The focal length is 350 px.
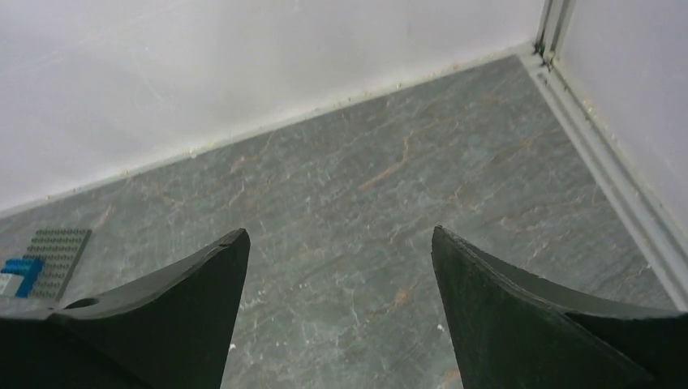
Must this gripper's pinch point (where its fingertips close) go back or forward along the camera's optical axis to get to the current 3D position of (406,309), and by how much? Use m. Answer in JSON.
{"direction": "forward", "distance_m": 0.271}

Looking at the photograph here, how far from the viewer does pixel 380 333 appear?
1.367 feet

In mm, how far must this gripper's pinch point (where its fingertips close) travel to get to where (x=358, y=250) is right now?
331

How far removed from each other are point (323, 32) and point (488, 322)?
1.667 ft

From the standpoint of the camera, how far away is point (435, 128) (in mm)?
534

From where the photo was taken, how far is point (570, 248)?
402mm

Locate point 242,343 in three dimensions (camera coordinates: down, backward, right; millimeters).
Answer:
(195, -458, -130)

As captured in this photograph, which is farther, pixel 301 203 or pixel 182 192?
pixel 182 192

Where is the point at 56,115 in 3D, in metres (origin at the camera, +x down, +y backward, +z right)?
(-0.131, -0.570, -0.470)

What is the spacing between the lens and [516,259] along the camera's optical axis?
41.3 cm

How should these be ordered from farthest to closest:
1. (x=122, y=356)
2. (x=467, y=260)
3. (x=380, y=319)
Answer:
(x=380, y=319)
(x=467, y=260)
(x=122, y=356)

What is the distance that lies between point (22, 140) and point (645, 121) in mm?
937

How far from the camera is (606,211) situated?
0.41 metres

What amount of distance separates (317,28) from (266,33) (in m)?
0.07

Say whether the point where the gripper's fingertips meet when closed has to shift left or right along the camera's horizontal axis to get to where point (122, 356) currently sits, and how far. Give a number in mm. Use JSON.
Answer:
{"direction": "left", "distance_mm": 39}

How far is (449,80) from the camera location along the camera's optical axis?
0.57 m

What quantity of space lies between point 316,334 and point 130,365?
15.59 inches

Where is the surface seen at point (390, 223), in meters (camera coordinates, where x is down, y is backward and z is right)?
(0.039, -0.481, 0.066)

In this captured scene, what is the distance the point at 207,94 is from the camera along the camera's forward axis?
0.58 metres

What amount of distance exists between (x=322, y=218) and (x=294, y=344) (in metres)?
0.17

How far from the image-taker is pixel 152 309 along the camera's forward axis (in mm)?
75

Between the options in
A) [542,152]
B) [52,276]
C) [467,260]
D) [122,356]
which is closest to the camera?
[122,356]

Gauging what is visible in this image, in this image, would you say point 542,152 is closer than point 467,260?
No

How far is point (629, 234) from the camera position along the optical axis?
1.289 feet

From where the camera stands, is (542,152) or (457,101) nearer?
(542,152)

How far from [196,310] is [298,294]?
38.5 centimetres

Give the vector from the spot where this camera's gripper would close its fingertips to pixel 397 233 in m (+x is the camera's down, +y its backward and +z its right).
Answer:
(0.035, -0.320, 0.076)
